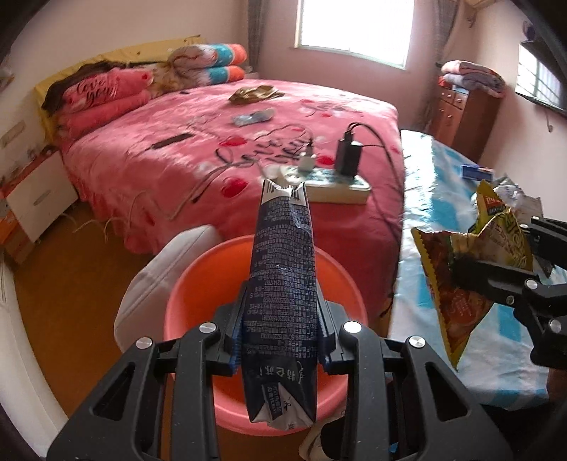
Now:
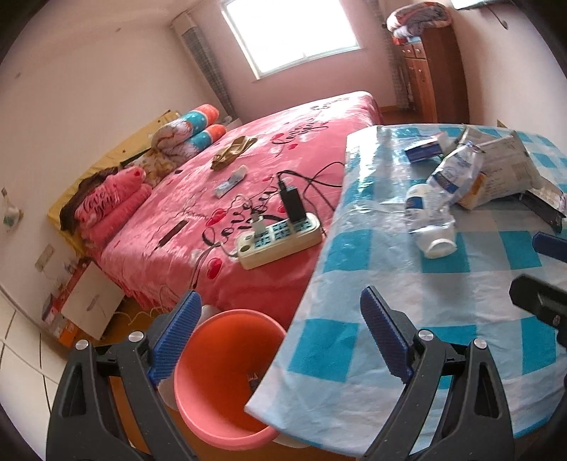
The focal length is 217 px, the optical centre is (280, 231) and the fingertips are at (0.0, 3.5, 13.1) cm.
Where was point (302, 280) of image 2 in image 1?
[350, 232]
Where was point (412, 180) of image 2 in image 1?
[466, 189]
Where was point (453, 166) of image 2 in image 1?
[503, 194]
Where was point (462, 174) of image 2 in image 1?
[508, 202]
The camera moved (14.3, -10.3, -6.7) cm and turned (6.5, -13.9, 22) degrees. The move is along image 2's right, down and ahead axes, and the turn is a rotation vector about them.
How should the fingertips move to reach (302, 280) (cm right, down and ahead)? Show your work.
Same point in image 1: (350, 232)
Lens distortion: small
Corrected for the turn = (350, 232) rotated by (-6.5, 13.9, -22) degrees = (412, 217)
Parallax in x = 412 - 302 = 110 px
Pixels from centre = 412 - 280 = 132 px
Depth = (focal length × move right - pixels from centre × move ahead) / parallax = (217 × 14.3 - 132 × (-6.7)) / 110 = (3103.1 - (-884.4)) / 110 = 3987.5 / 110 = 36.2 cm
Right of the camera ≈ 3.8 cm
Down from the camera ≈ 8.3 cm
From the fingertips = (right, down, depth) - fingertips = (3.8, 8.3, 36.2) - (0.0, 3.5, 13.1) = (3.8, 4.8, 23.1) cm
Between the fingers? no
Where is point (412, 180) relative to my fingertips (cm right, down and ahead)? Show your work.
Same point in image 1: (466, 189)
Lens distortion: too large to triangulate
Depth ≈ 27.4 cm
Right of the camera ≈ 19.7 cm
Down from the camera ≈ -7.7 cm
From the fingertips = (right, down, depth) - fingertips = (19.7, -7.7, 27.4) - (0.0, 3.5, 13.1) = (19.7, -11.2, 14.3) cm
Between the fingers? no
